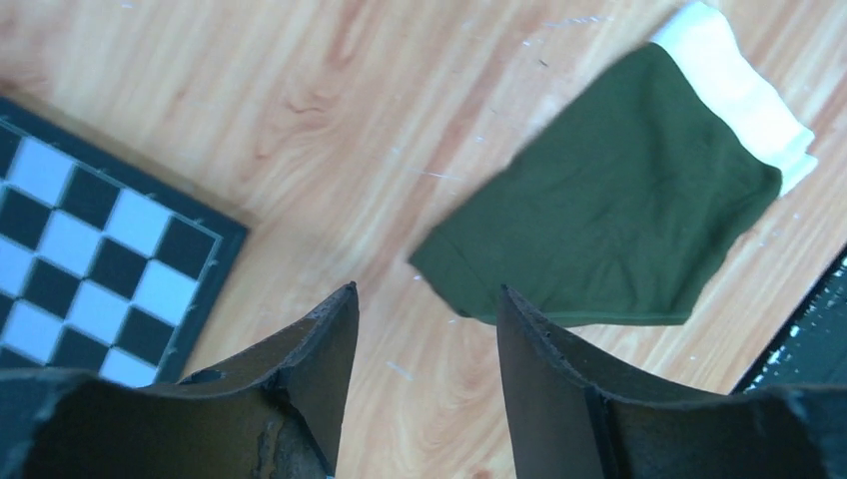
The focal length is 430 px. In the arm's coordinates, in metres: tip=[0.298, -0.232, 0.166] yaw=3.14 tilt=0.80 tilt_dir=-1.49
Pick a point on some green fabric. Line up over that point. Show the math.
Green fabric: pixel (604, 225)
Spot straight below the gripper: (445, 249)
Offset right in the picture ≈ 0.105 m
Offset up in the picture ≈ 0.018 m
Picture right, in the arm's axes = (cos(yaw), sin(yaw)) = (cos(3.14), sin(3.14)) = (-1.000, 0.002)
Picture up, in the arm's axes = (-sin(yaw), cos(yaw)) = (-0.002, -1.000)
Move = offset right × picture right + offset up × picture up = 0.105 × (-1.000, 0.002) + 0.018 × (-0.002, -1.000) = (-0.105, -0.018) m
Target = tip + move = (0.298, -0.232) + (-0.105, -0.018) = (0.193, -0.250) m
Distance to move = √((-0.105)² + (-0.018)²) = 0.107 m
Already lined up (within 0.02 m)? 0.107 ≥ 0.02, so no
